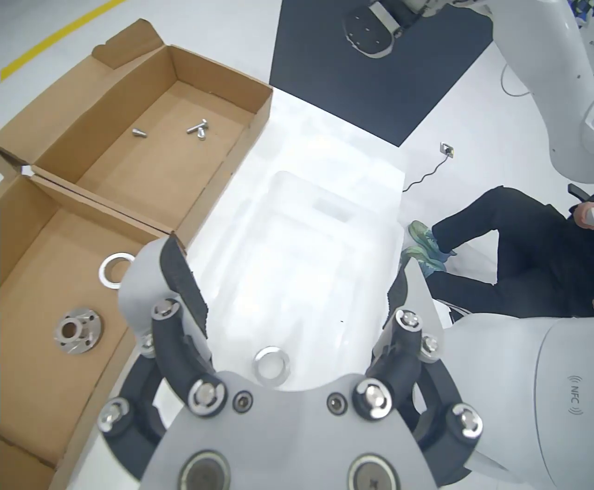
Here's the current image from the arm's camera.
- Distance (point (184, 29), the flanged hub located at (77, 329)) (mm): 2244
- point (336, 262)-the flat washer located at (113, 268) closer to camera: flat washer located at (113, 268)
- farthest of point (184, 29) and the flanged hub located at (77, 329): point (184, 29)
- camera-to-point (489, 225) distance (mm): 939
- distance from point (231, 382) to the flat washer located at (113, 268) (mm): 326
